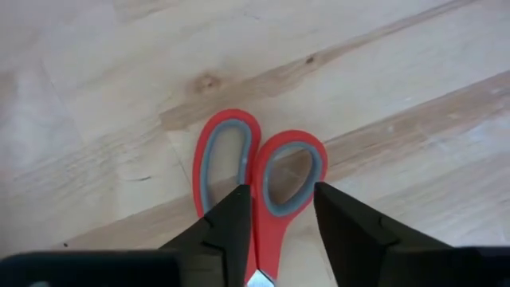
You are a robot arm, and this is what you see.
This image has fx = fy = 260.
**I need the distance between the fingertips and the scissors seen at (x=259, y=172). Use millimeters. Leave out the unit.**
29

